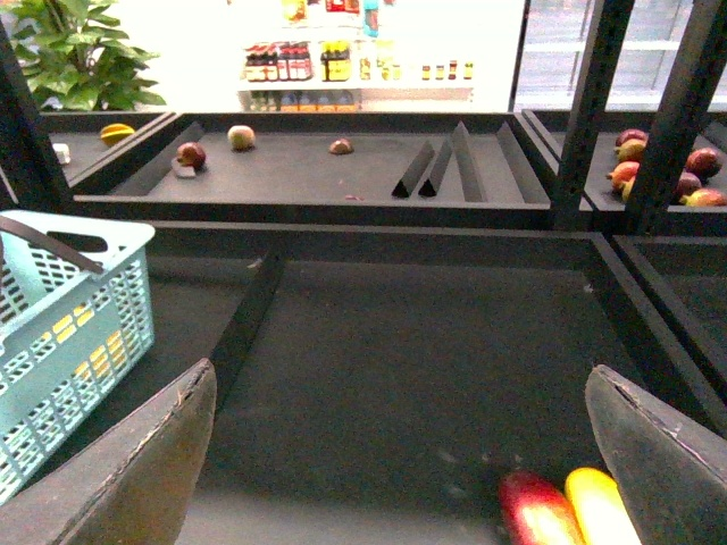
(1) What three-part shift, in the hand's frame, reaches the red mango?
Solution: Right 154 mm, then down 334 mm, then forward 186 mm.
